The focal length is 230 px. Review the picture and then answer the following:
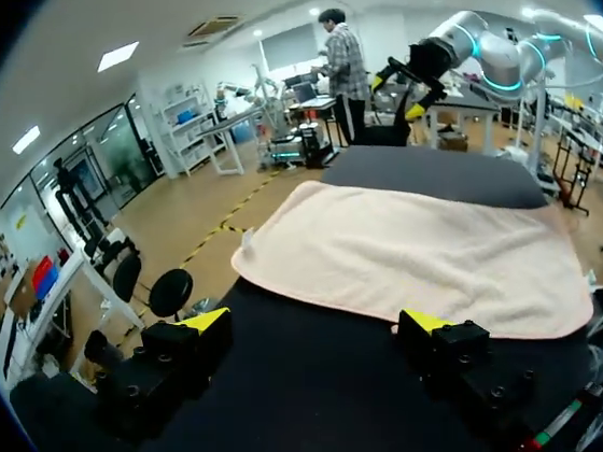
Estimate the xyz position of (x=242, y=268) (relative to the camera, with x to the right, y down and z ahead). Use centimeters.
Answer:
(-11.0, 8.0, 41.5)

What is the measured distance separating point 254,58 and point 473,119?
4.38 metres

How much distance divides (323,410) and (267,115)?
280.8cm

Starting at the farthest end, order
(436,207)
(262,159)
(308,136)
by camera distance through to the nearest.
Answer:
(262,159), (308,136), (436,207)

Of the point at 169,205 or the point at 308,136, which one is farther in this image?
the point at 169,205

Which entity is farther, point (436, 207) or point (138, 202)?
point (138, 202)

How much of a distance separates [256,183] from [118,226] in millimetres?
2666

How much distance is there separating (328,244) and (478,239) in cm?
29.3

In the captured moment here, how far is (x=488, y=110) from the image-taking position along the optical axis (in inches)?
40.82

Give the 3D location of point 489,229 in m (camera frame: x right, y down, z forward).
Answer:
(0.366, 0.008, 0.335)

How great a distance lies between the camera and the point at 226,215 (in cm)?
213.3

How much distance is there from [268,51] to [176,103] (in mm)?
2136

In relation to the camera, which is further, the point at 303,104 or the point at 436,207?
the point at 303,104

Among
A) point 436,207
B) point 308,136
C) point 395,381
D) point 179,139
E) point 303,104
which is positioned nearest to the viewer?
point 395,381

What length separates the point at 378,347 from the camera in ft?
0.86

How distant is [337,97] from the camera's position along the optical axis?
1.88 m

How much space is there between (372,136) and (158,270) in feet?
7.29

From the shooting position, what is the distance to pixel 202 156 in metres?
3.72

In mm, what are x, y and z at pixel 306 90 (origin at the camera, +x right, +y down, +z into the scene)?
(38, -1434, 2121)

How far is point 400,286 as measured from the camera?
31.8cm

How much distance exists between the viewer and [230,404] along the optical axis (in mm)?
234

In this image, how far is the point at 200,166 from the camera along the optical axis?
3.74 m

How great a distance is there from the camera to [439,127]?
1.90 meters
